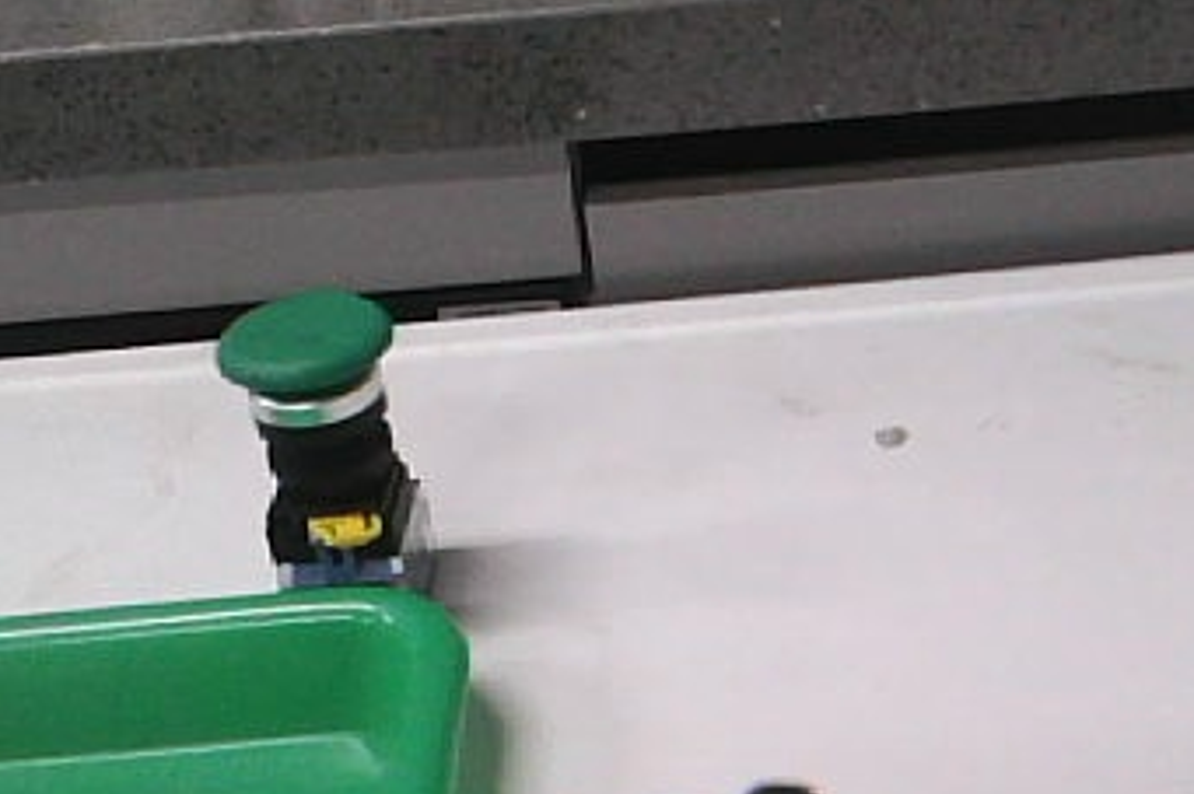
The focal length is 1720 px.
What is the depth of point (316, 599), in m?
0.378
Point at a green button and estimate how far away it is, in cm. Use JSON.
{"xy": [316, 341], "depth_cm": 37.4}
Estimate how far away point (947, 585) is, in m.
0.409
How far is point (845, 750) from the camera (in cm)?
36.4
